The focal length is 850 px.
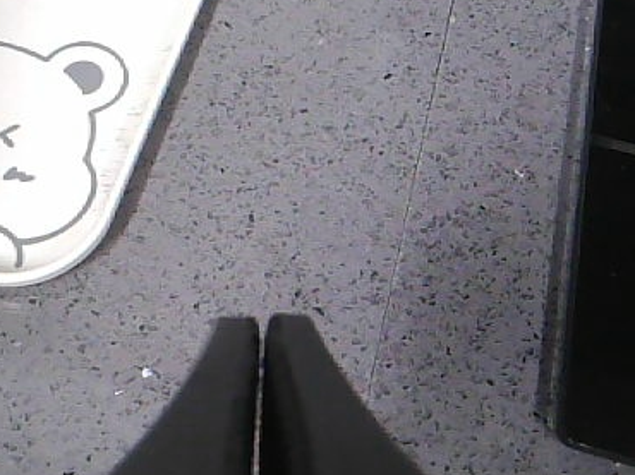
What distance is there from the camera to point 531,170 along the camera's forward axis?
0.329 metres

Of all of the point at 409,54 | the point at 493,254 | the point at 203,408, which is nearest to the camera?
the point at 203,408

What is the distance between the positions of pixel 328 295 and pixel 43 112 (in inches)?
5.09

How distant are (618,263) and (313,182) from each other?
4.33 inches

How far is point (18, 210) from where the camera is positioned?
298mm

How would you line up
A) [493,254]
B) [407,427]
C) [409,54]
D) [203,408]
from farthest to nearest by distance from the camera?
[409,54] → [493,254] → [407,427] → [203,408]

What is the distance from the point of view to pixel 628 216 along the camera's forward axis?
1.035 ft

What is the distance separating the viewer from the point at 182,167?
1.035 feet

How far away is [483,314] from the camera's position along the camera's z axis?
30.0cm

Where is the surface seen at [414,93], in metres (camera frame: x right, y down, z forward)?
(0.039, -0.058, 0.341)

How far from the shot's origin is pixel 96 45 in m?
0.334

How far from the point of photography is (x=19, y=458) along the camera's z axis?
262 millimetres

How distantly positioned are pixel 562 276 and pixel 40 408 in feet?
0.596

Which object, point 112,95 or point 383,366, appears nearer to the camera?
point 383,366

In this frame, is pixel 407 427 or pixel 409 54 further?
pixel 409 54

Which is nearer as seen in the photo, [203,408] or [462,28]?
[203,408]

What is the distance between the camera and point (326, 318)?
0.963 ft

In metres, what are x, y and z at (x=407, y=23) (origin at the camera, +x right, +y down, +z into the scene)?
(0.038, -0.091, 0.358)

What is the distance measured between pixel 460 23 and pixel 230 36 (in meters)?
0.098

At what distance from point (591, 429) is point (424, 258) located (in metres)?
0.076

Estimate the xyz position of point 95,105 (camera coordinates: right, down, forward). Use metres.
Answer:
(-0.086, -0.051, 0.321)

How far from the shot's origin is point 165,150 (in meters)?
0.318

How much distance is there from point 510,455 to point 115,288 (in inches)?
5.47
